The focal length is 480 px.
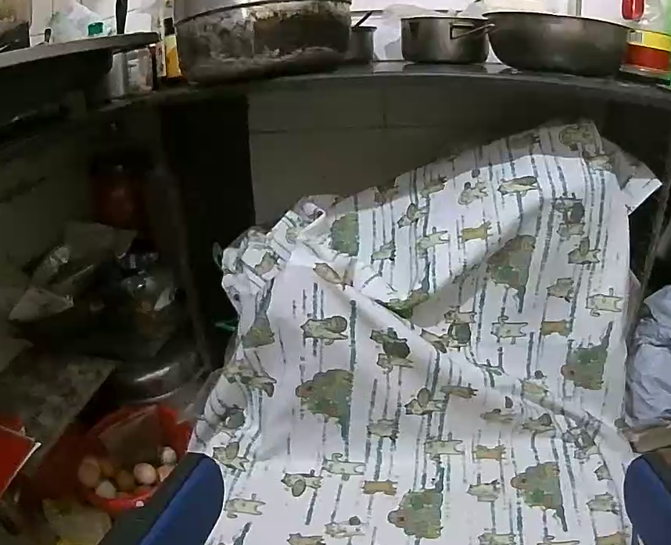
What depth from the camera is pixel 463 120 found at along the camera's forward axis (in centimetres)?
88.6

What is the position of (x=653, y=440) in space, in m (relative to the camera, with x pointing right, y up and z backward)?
(0.547, -0.291, -0.665)

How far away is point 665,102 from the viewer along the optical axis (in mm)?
470

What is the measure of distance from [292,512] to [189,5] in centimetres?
65.7

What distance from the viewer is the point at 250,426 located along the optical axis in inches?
24.72

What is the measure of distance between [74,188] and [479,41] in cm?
94.1

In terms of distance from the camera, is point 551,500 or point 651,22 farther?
point 651,22

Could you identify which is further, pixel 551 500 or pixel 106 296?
pixel 106 296

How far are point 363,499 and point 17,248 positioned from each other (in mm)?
879

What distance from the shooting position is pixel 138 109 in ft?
2.098

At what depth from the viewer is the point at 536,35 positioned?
611 millimetres

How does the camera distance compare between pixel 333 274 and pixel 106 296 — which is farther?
pixel 106 296

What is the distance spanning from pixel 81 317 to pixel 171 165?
31.2cm

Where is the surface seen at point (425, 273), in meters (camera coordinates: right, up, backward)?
(0.111, -0.001, -0.593)

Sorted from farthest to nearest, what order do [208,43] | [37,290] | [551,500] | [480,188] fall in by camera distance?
[37,290] > [480,188] > [208,43] > [551,500]

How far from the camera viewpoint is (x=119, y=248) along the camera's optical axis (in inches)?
34.99

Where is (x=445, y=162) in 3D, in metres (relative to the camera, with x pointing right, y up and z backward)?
(0.157, 0.165, -0.683)

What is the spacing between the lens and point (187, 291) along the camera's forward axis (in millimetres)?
849

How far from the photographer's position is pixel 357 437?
0.607 meters

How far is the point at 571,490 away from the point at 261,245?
57.6 cm

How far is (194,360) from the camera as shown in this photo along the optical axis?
0.915 m

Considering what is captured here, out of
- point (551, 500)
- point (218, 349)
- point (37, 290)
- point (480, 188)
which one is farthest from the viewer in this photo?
point (218, 349)

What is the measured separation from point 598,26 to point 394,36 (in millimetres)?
409
